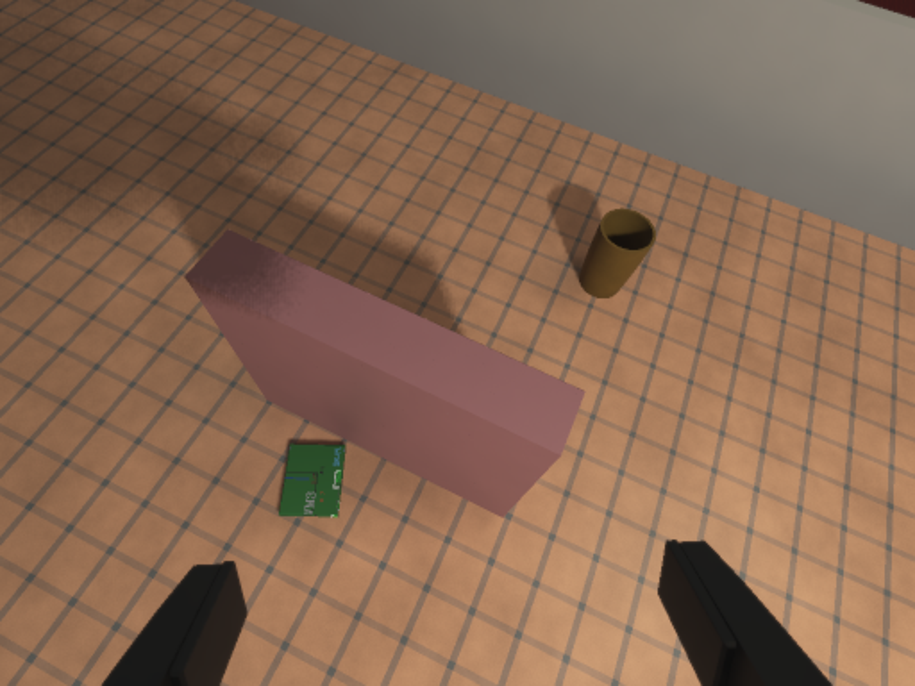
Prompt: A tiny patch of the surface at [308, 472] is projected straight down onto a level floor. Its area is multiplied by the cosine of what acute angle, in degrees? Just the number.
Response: 0

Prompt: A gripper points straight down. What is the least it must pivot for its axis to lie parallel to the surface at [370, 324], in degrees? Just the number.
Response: 90

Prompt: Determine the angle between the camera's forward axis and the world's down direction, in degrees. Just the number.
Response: 28

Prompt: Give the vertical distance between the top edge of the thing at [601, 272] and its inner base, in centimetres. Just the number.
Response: 7

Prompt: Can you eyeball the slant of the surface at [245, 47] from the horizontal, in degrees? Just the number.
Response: 0

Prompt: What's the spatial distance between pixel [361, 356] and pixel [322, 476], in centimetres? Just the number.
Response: 17

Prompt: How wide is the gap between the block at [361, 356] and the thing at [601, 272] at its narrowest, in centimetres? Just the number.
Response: 19

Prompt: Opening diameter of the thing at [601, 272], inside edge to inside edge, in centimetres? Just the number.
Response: 4

